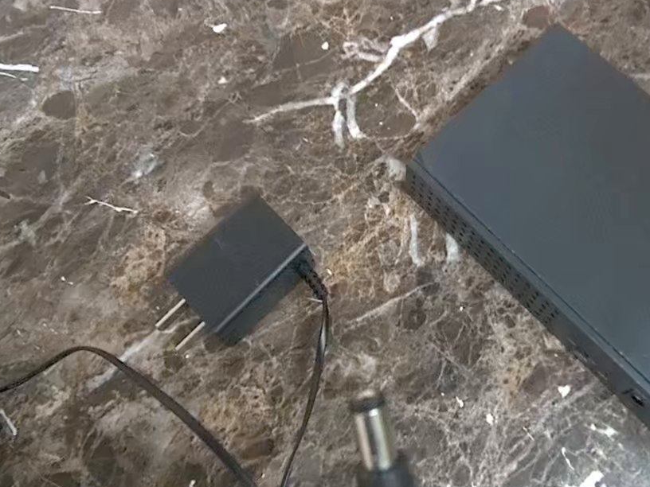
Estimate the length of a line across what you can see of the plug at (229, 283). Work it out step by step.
True size ~ 3.9 cm
Edge pixels: (197, 242), (259, 321)
Apparent size = sqrt((259 - 197)**2 + (321 - 242)**2) = 100 px
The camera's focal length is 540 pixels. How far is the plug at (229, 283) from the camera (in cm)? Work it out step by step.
Depth = focal length * true size / apparent size = 540 * 3.9 / 100 = 21.1 cm
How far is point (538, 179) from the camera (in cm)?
23.0
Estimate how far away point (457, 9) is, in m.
0.288
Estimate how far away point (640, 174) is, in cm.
23.3
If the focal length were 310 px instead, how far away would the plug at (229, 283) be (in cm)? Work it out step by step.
Depth = focal length * true size / apparent size = 310 * 3.9 / 100 = 12.1 cm
